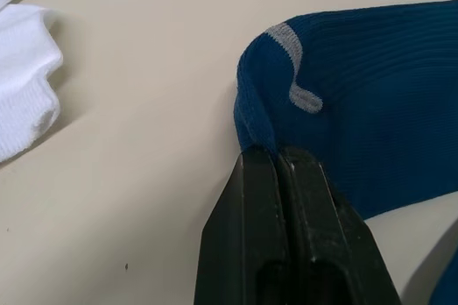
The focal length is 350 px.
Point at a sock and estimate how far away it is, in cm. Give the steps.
Position in the image: (373, 82)
Opposite edges: (371, 8), (397, 207)
Apparent span = sqrt((397 - 371)**2 + (207 - 8)**2) = 201 px
True span ~ 7.1 cm
Distance from the camera = focal length * true span / apparent span = 350 * 7.1 / 201 = 12.4 cm
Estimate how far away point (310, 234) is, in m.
0.059
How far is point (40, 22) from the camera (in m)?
0.144
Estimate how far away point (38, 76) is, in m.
0.124
